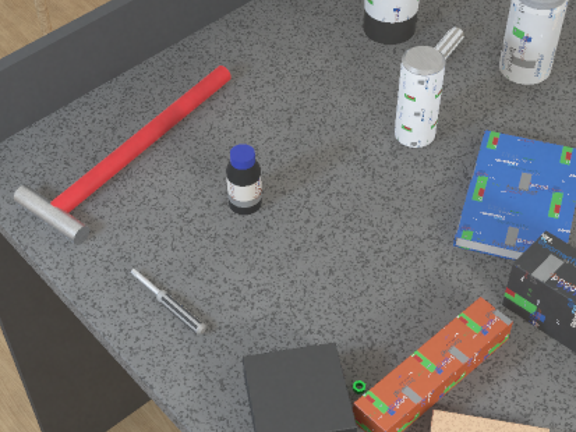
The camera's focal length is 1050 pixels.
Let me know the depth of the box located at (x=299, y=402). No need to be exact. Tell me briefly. Looks like 1.1 metres.
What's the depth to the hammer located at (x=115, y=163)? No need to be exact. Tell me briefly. 1.3 metres.
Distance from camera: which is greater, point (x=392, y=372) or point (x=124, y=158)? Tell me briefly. Point (x=124, y=158) sits farther back.
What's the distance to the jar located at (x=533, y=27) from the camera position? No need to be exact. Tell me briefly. That's 1.4 metres.
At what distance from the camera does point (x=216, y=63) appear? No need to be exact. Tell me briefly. Somewhere near 1.5 metres.
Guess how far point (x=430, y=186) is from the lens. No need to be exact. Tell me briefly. About 1.3 metres.
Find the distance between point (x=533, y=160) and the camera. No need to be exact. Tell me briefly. The depth is 1.3 metres.
